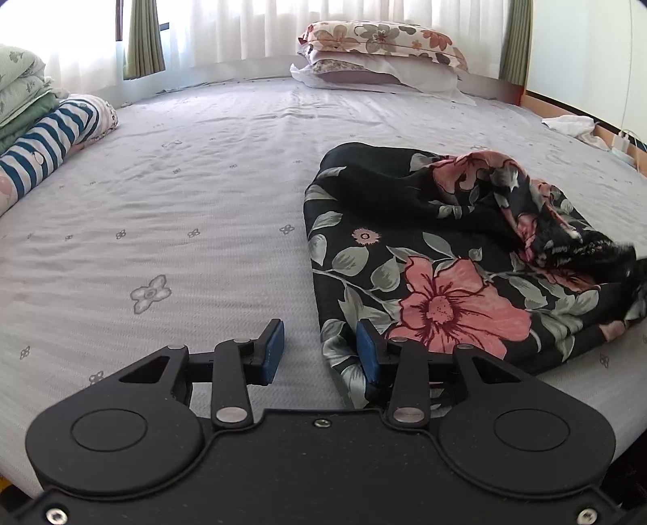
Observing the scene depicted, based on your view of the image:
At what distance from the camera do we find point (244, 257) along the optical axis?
0.741 ft

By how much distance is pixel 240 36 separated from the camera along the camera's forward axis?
4.194 feet

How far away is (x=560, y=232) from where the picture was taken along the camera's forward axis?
0.188 metres

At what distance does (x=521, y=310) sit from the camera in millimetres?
164

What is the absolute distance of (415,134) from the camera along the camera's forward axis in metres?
0.537

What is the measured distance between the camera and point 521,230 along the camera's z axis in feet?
0.700

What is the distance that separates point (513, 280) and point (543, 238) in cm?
4.7

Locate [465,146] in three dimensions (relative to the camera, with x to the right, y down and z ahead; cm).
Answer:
(27.4, -20.4, 50.7)

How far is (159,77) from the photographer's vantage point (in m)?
1.347

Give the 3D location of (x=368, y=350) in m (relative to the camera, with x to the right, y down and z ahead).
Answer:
(0.017, 0.036, 0.106)

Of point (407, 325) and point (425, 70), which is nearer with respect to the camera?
point (407, 325)

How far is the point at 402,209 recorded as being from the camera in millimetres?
242

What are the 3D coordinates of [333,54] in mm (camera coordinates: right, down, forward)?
(44, -787, 1013)

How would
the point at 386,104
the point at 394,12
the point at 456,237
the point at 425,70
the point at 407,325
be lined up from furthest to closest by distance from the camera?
1. the point at 394,12
2. the point at 425,70
3. the point at 386,104
4. the point at 456,237
5. the point at 407,325

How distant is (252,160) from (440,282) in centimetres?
30.7

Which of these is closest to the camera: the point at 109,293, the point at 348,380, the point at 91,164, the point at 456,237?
the point at 348,380

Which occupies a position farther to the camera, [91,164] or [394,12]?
[394,12]

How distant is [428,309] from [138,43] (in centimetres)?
176.5

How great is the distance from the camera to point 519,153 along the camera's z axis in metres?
0.533

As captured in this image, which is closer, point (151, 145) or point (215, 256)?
point (215, 256)

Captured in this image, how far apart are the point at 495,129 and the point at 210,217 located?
80.7 cm

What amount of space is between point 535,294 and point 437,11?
5.940ft

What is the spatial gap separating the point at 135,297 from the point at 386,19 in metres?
1.728
